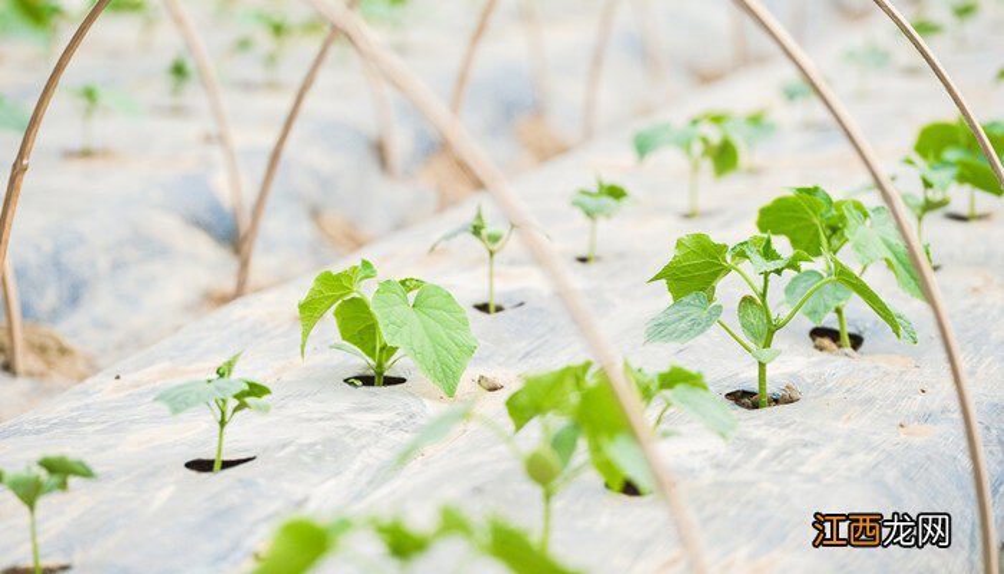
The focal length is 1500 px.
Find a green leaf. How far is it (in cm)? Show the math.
Location: (428, 330)
Opposite edges: (382, 283), (463, 369)
Size in the image = √((463 − 382)² + (369 − 283)²) = 118 px
Real size ≈ 8.0 cm
Distance = focal length × real size / size in the image = 1500 × 8.0 / 118 = 101.7 cm
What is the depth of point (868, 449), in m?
0.978
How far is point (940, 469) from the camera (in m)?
0.972
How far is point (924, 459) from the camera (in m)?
0.978
